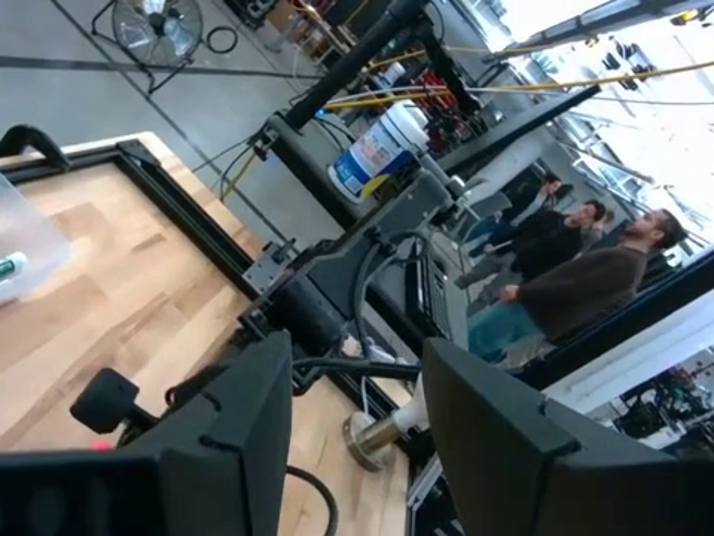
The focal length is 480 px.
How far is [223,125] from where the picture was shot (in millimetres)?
3479

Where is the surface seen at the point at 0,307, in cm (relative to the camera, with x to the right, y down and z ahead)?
(-35.6, 3.9, 45.1)

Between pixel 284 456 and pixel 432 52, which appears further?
pixel 432 52

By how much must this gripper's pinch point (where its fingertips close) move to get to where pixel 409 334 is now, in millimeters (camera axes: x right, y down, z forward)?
(117, 131, 1006)

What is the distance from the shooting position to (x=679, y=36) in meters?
3.930

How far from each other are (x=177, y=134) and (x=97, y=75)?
0.530 m

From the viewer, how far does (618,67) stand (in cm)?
432.2

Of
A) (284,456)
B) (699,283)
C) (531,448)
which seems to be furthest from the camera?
(699,283)

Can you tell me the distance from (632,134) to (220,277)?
15.900 feet

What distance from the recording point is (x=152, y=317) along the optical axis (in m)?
0.603

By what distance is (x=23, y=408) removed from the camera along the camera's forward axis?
1.338 feet

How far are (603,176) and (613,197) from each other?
0.219 m

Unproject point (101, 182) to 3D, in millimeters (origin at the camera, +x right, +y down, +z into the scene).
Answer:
(-384, -129, 694)

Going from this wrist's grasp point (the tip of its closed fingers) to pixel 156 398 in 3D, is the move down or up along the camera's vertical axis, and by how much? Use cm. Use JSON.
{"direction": "down", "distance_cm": 12.8}

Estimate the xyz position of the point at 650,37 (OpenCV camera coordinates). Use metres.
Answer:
(2.361, -1.857, 4.065)

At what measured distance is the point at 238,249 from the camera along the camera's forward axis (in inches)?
33.47

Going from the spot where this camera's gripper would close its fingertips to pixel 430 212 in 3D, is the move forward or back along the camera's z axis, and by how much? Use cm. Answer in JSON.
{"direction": "forward", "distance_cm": 38.1}

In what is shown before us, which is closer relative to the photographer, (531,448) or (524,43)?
(531,448)

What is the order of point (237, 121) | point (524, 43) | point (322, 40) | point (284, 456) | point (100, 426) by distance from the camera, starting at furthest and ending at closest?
point (322, 40) > point (524, 43) > point (237, 121) > point (100, 426) > point (284, 456)

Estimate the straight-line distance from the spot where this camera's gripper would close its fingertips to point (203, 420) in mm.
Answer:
50

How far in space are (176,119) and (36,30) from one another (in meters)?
0.851

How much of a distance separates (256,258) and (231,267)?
0.327 ft

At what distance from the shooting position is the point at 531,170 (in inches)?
194.51

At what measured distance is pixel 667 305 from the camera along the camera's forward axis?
70.9 centimetres

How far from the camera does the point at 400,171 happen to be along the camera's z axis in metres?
1.047

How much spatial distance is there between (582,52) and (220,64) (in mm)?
3235
